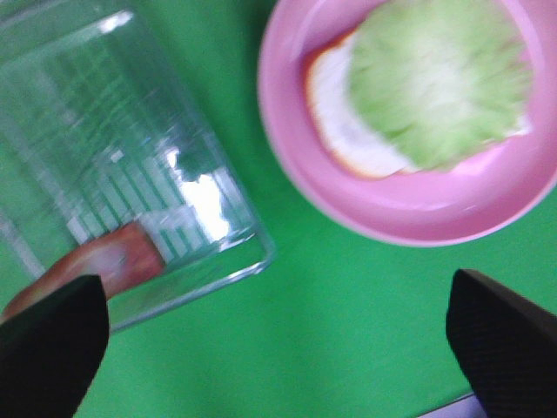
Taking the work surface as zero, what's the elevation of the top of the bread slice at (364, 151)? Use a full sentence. Measured up from the work surface, the highest point of the bread slice at (364, 151) is at 2.5cm.
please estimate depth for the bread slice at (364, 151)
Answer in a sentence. The distance between the camera and the bread slice at (364, 151) comes out to 27.7cm.
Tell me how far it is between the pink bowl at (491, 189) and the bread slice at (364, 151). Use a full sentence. The actual distance between the pink bowl at (491, 189) and the bread slice at (364, 151) is close to 10.1cm.
